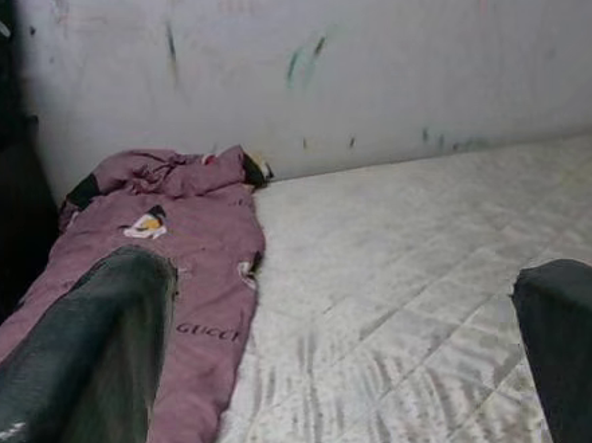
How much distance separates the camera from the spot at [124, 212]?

roughly 119 centimetres

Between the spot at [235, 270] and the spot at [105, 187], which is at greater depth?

the spot at [105, 187]

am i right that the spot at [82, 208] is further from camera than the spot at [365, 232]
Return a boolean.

true

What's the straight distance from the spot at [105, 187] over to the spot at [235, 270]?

roughly 56 centimetres

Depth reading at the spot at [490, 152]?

roughly 135 centimetres

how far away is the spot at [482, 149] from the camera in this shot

roughly 140 centimetres

